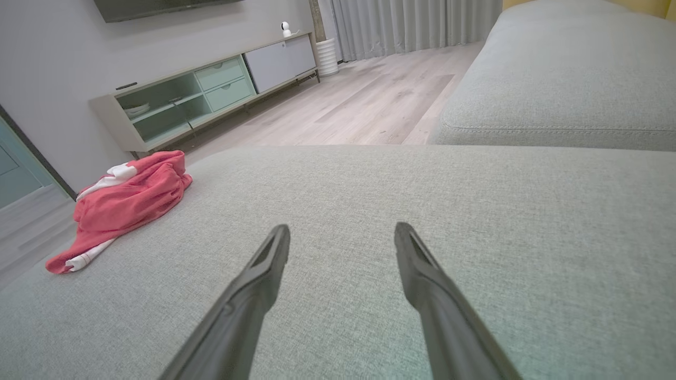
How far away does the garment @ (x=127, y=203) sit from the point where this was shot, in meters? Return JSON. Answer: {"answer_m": 0.301}
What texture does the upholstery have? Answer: Fine woven fabric
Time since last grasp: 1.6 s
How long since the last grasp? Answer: The last grasp was 1.6 s ago.
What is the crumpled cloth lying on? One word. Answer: Sofa
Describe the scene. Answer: Two gripper fingers reach over a light grey-green upholstered sofa, with a crumpled red and white cloth item at its left edge. Behind it is a room with a pale wood floor and a low cabinet along the wall. Grey curtains hang at the back, and part of a dark screen shows at the top left.
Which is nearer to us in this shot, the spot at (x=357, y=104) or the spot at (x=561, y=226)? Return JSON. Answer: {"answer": "spot at (x=561, y=226)"}
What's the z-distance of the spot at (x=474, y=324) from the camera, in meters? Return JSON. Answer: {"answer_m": 0.063}
